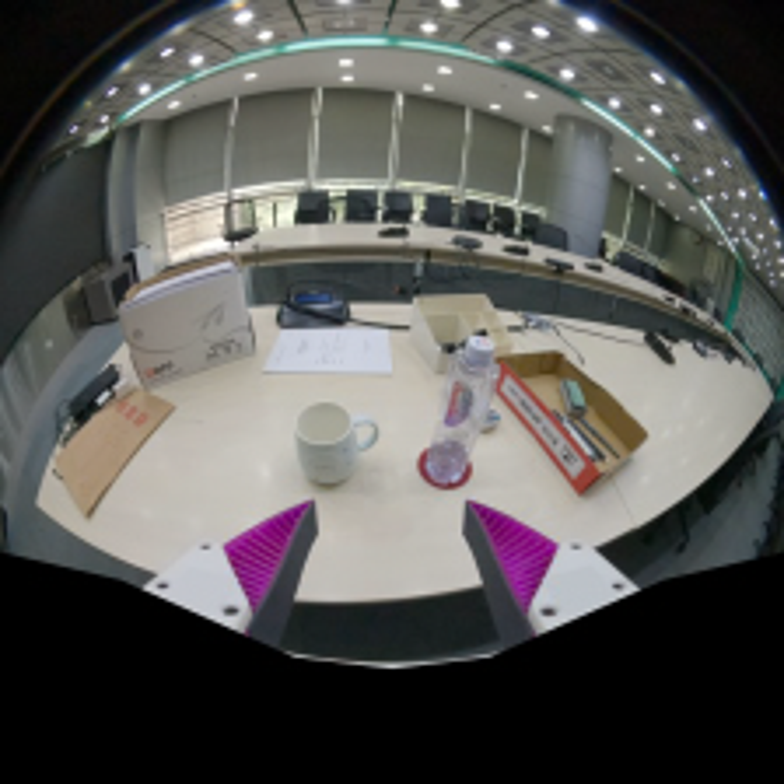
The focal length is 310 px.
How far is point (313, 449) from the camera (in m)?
0.38
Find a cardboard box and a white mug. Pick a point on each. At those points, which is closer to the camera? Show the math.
Cardboard box: at (537, 400), depth ≈ 53.3 cm
White mug: at (327, 446), depth ≈ 37.9 cm
Depths: 37.9 < 53.3
Closer: white mug
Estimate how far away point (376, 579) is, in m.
0.33
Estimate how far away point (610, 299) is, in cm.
229.2
